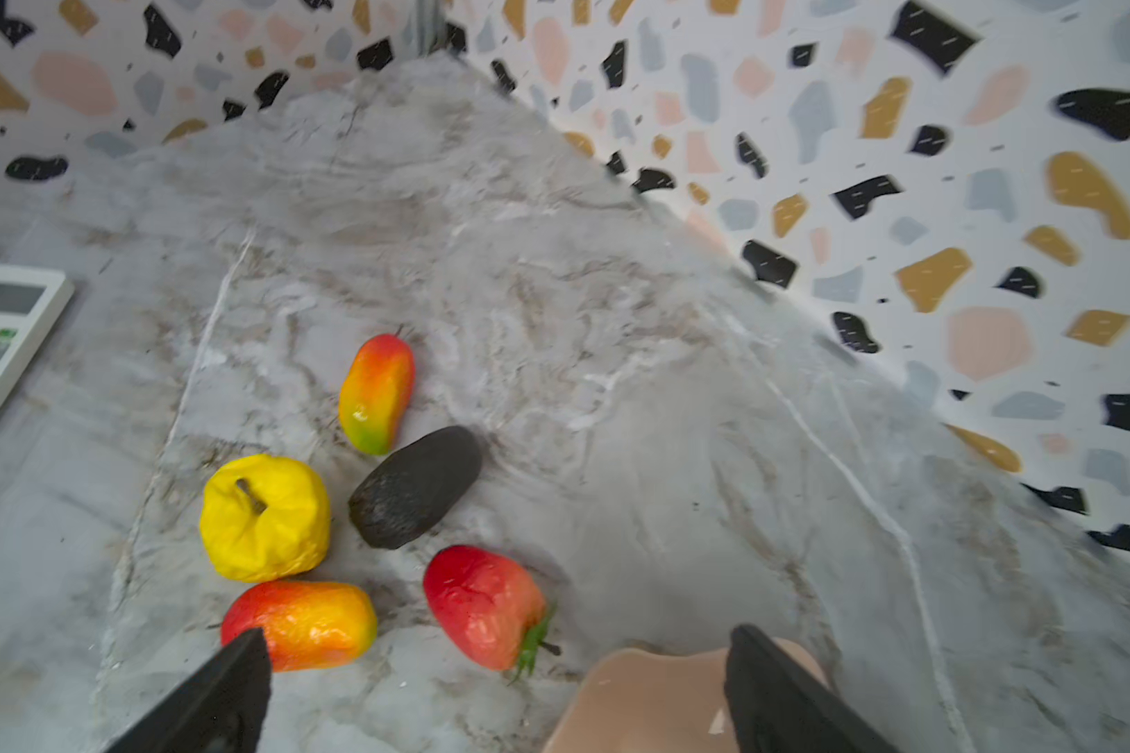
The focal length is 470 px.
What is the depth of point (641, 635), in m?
0.291
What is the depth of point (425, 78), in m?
0.582
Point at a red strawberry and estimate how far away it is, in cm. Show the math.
Position in the image: (484, 598)
Edges: (450, 638), (532, 579)
Size in the image = sqrt((532 - 450)^2 + (638 - 579)^2) = 101 px
True size ≈ 5.2 cm
Distance from the camera = focal length * true size / size in the image = 470 * 5.2 / 101 = 24.2 cm
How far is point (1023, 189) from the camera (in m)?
0.323
